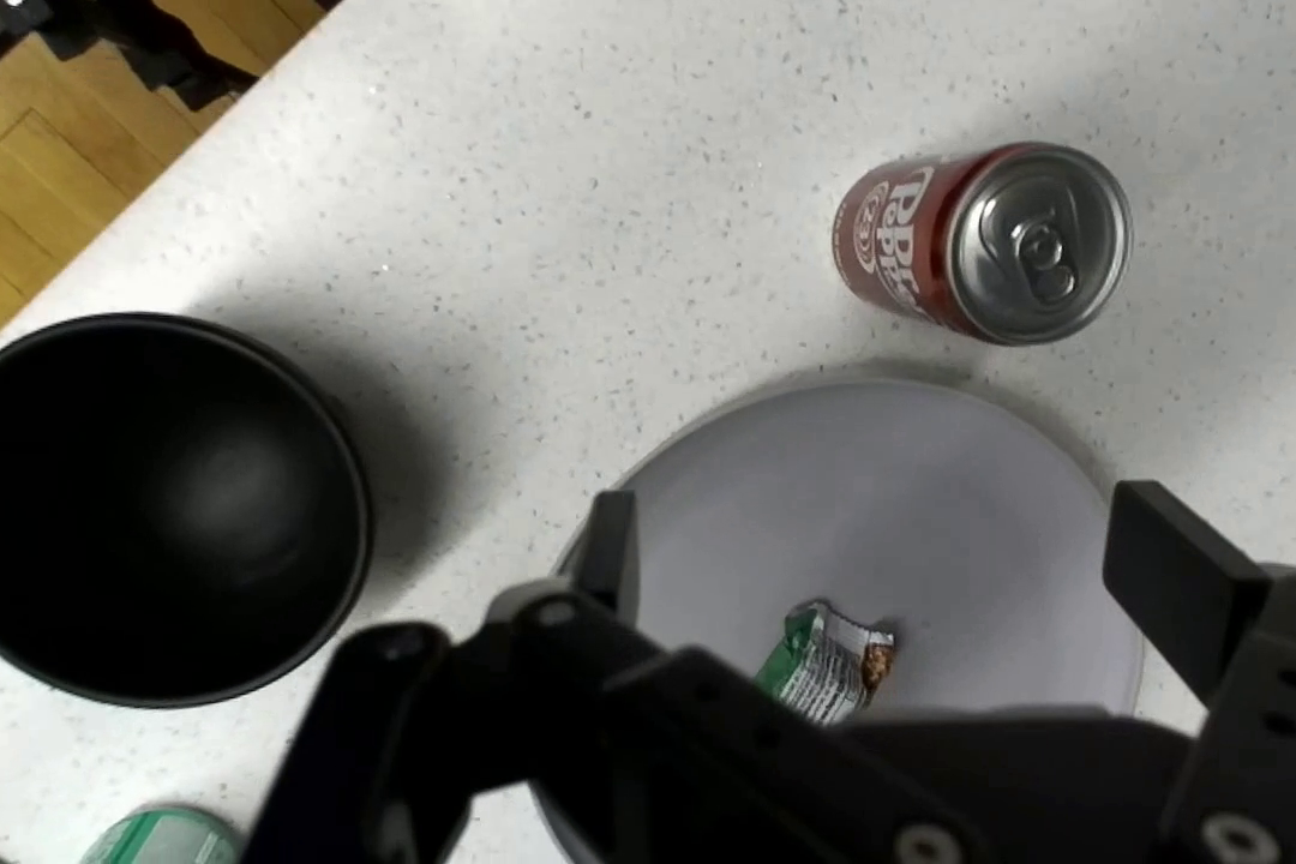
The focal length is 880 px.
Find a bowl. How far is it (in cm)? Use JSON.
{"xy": [154, 499], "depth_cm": 30.4}
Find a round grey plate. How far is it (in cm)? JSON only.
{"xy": [874, 496], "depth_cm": 35.7}
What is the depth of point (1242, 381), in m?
0.377
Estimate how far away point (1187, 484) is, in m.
0.384
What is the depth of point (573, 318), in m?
0.325
